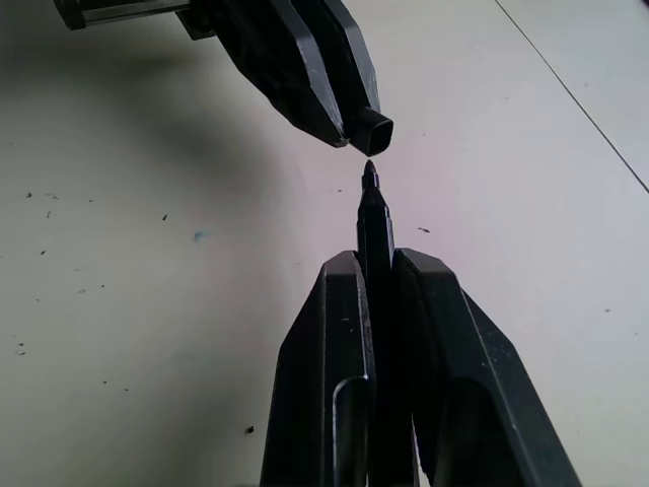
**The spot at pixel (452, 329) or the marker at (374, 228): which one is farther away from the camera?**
It's the marker at (374, 228).

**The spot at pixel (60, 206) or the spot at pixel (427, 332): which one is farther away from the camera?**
It's the spot at pixel (60, 206).

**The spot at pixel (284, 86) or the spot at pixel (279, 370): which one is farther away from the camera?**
It's the spot at pixel (284, 86).

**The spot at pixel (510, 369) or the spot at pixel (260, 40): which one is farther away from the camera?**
It's the spot at pixel (260, 40).

